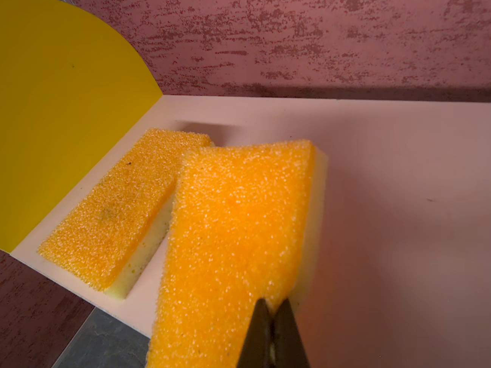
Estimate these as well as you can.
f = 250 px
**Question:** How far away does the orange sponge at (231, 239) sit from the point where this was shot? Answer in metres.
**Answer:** 0.100 m

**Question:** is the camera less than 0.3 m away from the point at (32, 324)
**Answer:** No

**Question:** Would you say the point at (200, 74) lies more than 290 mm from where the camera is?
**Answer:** Yes

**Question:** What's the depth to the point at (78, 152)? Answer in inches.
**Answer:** 9.8 in

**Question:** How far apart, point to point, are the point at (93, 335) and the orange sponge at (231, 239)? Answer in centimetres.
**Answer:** 68.7 cm

